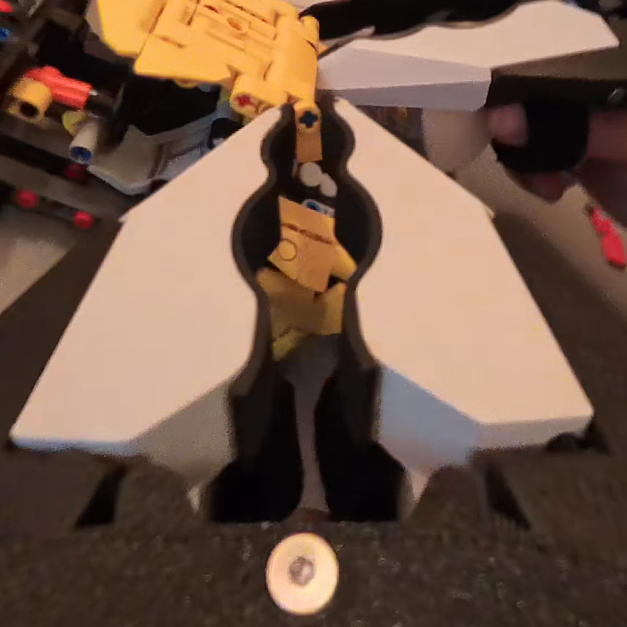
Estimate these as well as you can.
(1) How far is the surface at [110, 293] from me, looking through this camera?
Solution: 83 millimeters
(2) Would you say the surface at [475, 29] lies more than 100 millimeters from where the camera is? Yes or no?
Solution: yes
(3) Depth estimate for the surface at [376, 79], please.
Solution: 168 millimeters
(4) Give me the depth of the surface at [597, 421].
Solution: 71 millimeters
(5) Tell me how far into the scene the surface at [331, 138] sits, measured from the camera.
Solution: 122 millimeters
